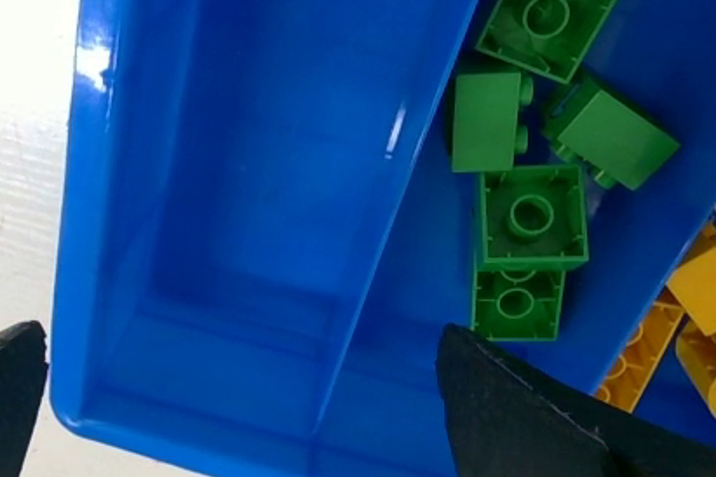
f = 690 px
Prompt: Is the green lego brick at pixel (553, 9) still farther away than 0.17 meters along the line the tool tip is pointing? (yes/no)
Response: no

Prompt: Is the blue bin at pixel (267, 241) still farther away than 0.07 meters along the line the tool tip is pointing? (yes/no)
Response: yes

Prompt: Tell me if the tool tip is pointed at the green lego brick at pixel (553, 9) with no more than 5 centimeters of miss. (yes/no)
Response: no

